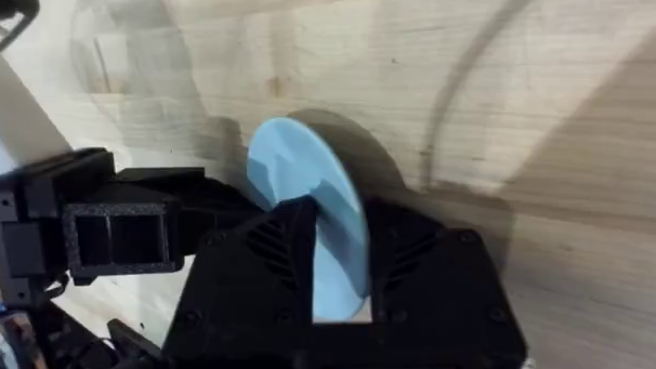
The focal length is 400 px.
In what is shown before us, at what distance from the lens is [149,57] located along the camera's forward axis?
292 mm

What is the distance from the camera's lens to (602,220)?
14.6 cm

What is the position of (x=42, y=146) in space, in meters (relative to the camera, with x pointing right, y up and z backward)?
(-0.156, 0.021, -0.221)

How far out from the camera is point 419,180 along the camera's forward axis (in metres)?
0.189

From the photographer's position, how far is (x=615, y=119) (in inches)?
5.29

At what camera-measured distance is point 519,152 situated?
0.157m

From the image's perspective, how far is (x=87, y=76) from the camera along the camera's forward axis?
0.361 meters

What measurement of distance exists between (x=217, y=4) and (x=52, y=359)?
5.300 feet

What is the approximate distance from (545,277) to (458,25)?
0.365ft

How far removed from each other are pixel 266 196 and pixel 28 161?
12.2 cm

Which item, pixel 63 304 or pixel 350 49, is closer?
pixel 350 49

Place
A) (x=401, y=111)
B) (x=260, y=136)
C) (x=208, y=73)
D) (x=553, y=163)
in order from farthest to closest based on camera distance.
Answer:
(x=208, y=73), (x=260, y=136), (x=401, y=111), (x=553, y=163)

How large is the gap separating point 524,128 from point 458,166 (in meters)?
0.032

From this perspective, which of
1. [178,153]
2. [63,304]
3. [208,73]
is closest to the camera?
[208,73]

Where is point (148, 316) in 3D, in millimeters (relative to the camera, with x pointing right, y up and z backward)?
(-202, -149, -455)

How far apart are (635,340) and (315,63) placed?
0.185 meters

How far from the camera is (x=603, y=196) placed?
0.144 meters

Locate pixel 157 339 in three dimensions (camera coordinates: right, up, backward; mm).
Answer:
(-195, -177, -460)

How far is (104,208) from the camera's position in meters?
0.192

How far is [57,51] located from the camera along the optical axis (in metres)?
0.380

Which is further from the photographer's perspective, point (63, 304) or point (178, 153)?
point (63, 304)

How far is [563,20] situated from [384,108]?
3.12 inches

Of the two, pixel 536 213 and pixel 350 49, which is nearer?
pixel 536 213
